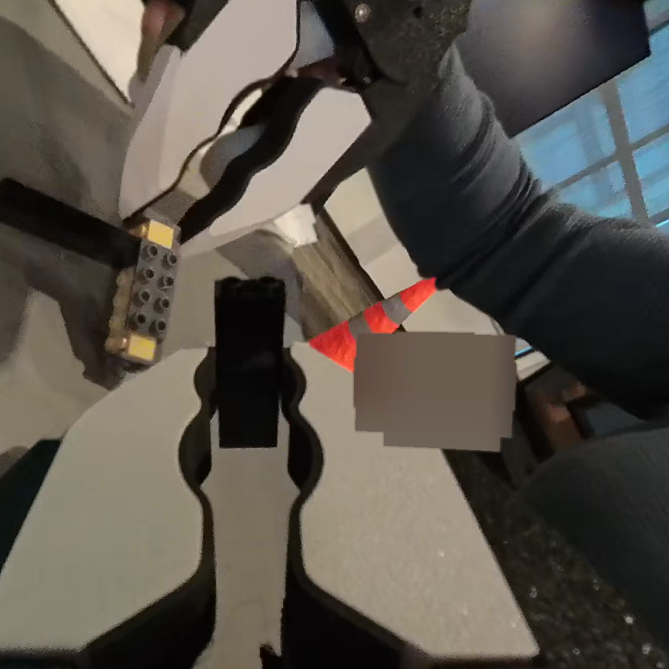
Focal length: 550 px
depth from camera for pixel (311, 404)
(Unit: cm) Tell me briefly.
Roughly 10.4 cm from the viewpoint.

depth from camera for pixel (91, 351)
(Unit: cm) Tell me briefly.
Roughly 18.1 cm from the viewpoint.

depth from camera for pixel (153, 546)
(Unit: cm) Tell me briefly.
Roughly 7.0 cm from the viewpoint.

